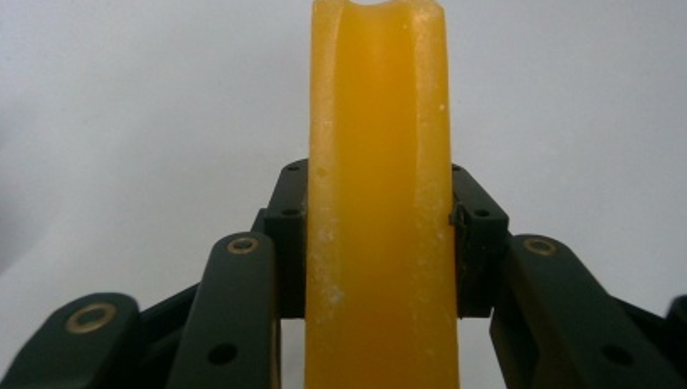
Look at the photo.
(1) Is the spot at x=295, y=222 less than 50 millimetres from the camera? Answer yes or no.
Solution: No.
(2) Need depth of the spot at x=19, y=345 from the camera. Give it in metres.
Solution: 0.160 metres.
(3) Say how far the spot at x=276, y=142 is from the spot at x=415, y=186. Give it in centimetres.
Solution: 12.3 centimetres.
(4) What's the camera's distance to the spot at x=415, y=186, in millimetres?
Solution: 84 millimetres.
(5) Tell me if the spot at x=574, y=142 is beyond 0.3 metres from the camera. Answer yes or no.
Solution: No.
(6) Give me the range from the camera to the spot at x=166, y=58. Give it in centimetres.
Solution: 19.9 centimetres.
